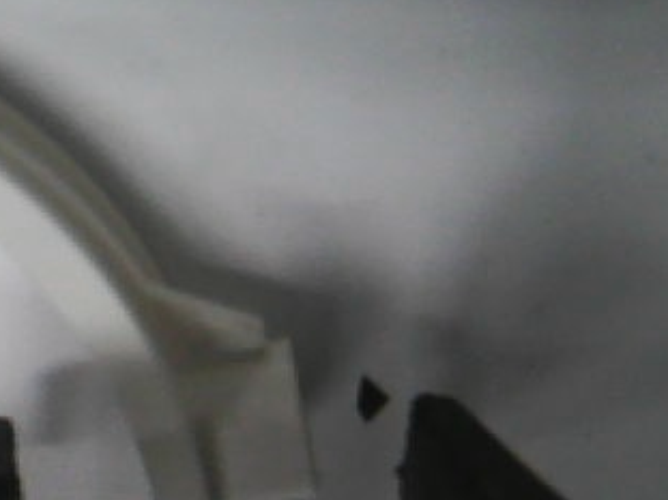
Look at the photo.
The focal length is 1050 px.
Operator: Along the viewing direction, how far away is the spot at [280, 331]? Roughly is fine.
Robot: 0.13 m
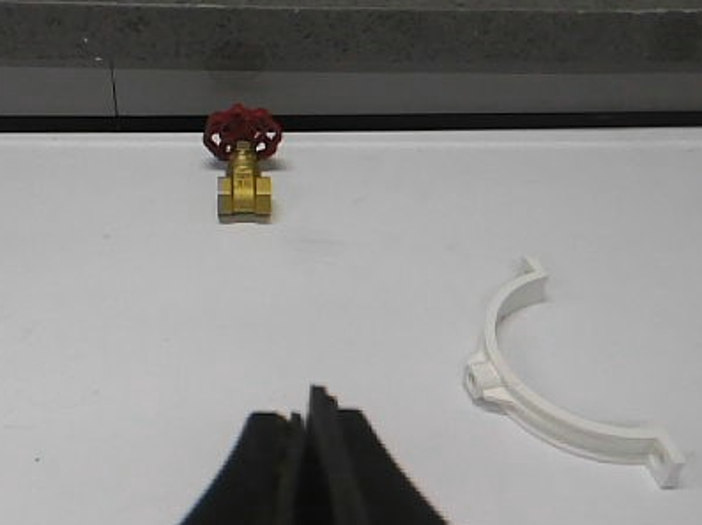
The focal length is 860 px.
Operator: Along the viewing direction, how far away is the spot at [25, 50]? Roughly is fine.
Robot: 0.56 m
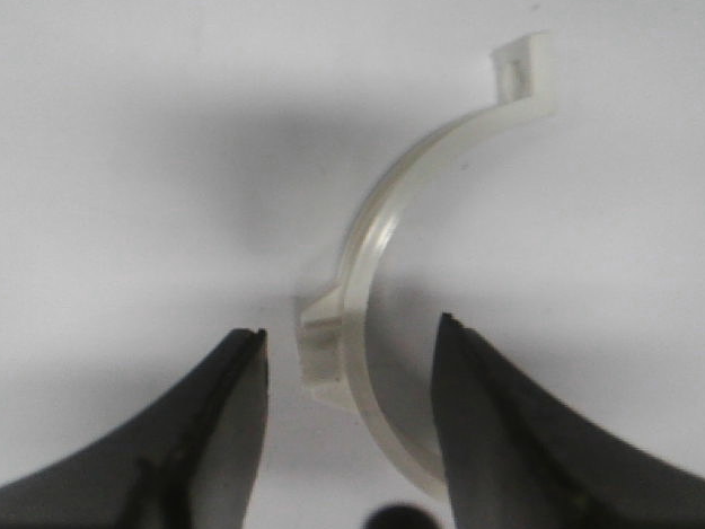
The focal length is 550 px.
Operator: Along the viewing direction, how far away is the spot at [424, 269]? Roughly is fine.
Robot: 0.16 m
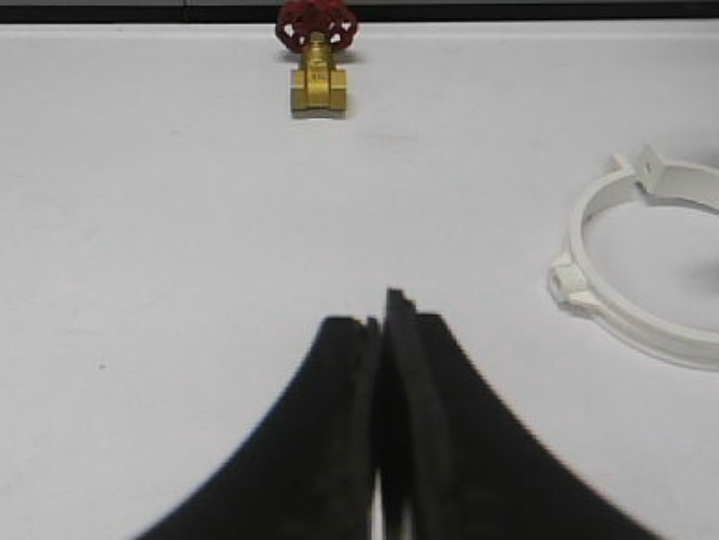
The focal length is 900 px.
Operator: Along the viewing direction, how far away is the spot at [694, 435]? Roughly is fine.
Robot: 0.40 m
